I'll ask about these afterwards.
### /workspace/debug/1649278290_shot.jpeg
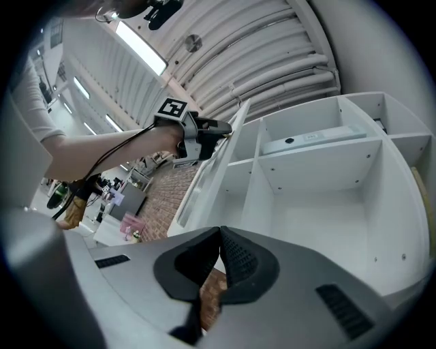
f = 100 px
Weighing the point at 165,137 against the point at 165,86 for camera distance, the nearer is the point at 165,137.
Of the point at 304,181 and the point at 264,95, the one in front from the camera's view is the point at 304,181.
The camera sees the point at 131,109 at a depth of 210 cm.
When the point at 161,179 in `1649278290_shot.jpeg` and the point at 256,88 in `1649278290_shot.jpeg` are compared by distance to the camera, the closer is the point at 256,88 in `1649278290_shot.jpeg`.
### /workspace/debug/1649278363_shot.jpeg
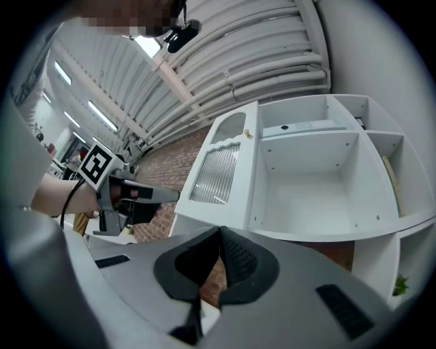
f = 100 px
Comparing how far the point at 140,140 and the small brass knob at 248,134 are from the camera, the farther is the point at 140,140.
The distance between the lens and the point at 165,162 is 172 cm.
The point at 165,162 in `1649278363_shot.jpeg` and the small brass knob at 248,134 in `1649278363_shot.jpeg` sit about 172 cm from each other.
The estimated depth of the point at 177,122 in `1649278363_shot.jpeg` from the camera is 164 cm.
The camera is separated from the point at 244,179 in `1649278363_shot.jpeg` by 30 cm.
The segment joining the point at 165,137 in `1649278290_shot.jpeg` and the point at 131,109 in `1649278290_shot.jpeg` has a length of 347 cm.
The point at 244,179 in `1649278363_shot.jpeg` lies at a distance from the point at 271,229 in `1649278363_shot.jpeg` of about 31 cm.
